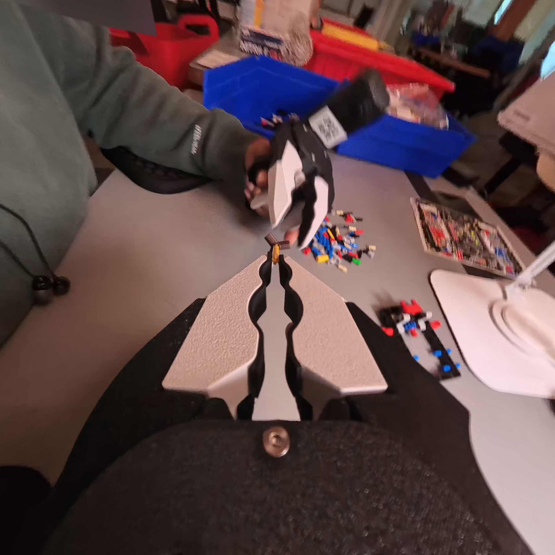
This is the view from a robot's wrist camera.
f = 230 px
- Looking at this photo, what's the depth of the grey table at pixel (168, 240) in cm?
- The grey table at pixel (168, 240) sits 28.5 cm from the camera.
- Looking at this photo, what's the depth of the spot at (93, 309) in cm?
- The spot at (93, 309) sits 21.6 cm from the camera.
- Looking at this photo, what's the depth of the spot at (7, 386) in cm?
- The spot at (7, 386) sits 17.1 cm from the camera.
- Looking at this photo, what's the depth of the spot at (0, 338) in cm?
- The spot at (0, 338) sits 18.3 cm from the camera.
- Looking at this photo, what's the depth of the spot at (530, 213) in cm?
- The spot at (530, 213) sits 153.9 cm from the camera.
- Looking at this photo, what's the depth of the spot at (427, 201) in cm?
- The spot at (427, 201) sits 49.4 cm from the camera.
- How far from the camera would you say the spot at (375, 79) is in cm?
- Relative to the camera, the spot at (375, 79) sits at a depth of 22.0 cm.
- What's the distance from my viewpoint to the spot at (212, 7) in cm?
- The distance from the camera to the spot at (212, 7) is 299.8 cm.
